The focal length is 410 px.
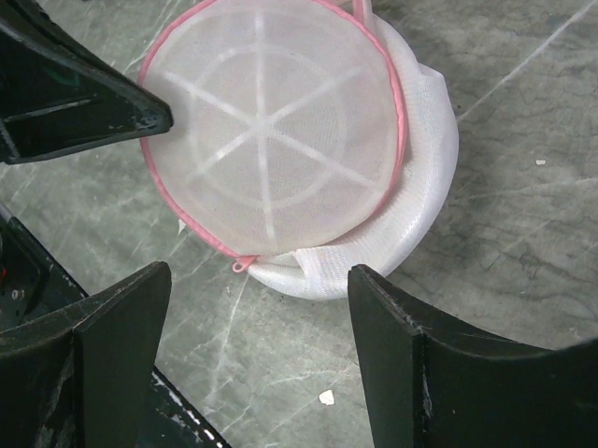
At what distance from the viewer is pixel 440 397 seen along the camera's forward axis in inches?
2.72

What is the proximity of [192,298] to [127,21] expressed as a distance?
1.013 feet

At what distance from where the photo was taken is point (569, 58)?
0.223 metres

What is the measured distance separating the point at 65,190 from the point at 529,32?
0.431 metres

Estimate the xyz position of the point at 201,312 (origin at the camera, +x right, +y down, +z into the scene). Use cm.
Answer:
(-7.6, 6.8, 30.9)

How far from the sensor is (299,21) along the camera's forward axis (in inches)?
8.55

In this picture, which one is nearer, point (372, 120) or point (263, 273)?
point (372, 120)

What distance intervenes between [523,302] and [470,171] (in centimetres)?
7.6

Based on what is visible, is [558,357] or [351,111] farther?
[351,111]

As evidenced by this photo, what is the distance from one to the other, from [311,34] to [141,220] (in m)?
0.227

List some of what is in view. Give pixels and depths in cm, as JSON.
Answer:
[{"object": "bag", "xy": [283, 140], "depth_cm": 21.9}]

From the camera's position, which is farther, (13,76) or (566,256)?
(566,256)

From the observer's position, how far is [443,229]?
0.782 ft

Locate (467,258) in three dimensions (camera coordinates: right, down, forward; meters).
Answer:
(0.093, 0.019, 0.230)

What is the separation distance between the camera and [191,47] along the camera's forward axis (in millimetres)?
222

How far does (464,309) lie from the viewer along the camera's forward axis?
0.226 meters

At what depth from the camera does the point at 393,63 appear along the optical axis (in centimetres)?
21.8

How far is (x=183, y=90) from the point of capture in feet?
0.731
